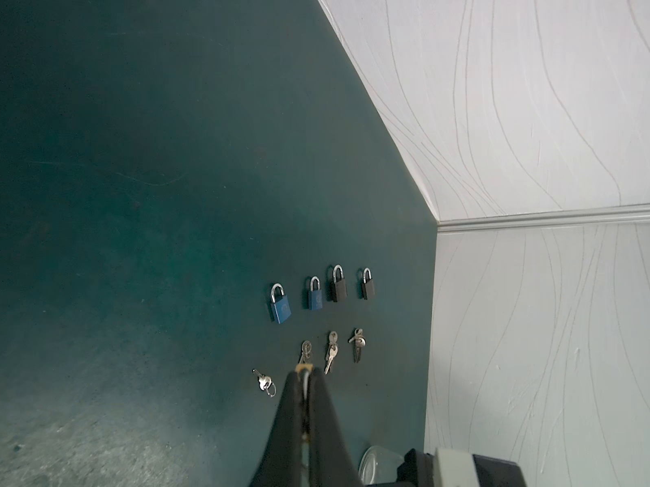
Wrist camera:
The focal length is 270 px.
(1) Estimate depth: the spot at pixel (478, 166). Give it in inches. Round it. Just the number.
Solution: 28
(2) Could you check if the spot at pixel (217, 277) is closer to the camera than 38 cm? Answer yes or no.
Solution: yes
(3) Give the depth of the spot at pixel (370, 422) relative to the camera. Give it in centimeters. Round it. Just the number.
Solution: 51
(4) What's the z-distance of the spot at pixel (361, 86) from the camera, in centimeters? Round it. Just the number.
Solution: 54
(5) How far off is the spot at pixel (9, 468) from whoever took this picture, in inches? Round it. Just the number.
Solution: 6
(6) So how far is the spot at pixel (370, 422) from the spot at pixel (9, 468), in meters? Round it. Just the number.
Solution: 0.48
